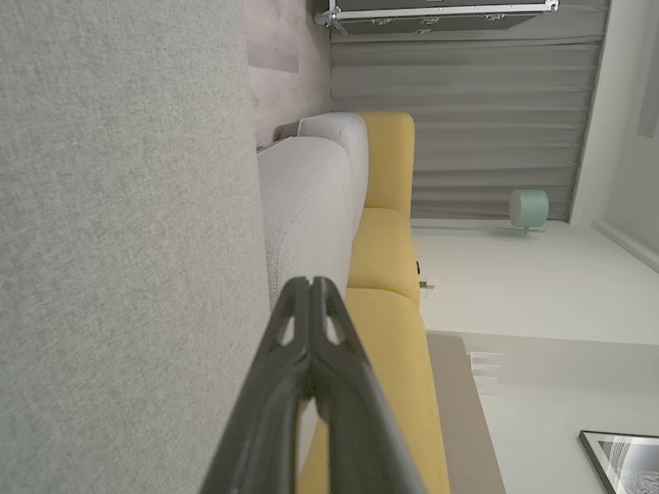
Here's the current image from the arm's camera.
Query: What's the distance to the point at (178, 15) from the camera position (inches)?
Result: 8.7 in
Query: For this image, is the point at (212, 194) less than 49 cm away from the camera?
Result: Yes
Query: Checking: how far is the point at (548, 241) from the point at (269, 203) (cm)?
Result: 305.8 cm
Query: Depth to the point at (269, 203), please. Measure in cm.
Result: 73.1 cm
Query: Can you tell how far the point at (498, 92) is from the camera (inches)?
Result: 132.5 in
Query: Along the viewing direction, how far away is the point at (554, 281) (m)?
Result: 2.555 m
